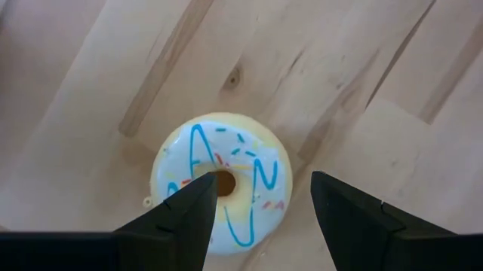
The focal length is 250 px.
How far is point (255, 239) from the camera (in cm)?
13.7
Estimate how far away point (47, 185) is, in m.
0.160
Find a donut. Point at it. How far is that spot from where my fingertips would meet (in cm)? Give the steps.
Where the fingertips would meet: at (266, 180), depth ≈ 11.0 cm
Donut: at (222, 144), depth ≈ 13.0 cm
Forward = object depth - fingertip depth = 13.0 - 11.0 = 2.0 cm
Right of the fingertips ≈ -2.1 cm
Down from the fingertips ≈ -1.6 cm
Total distance = sqrt(forward^2 + right^2 + down^2) = sqrt(2.0^2 + (-2.1)^2 + (-1.6)^2) = 3.3 cm
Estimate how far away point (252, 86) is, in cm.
15.7
